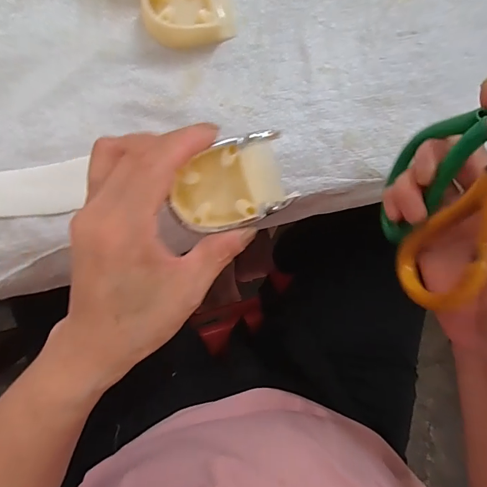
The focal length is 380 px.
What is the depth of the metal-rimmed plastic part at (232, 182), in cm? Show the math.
Edge pixels: (167, 204), (280, 170)
Real size ~ 6.5 cm
Apparent size = sqrt((280 - 167)**2 + (204 - 170)**2) = 118 px
Distance from the camera = focal length * real size / apparent size = 380 * 6.5 / 118 = 20.9 cm
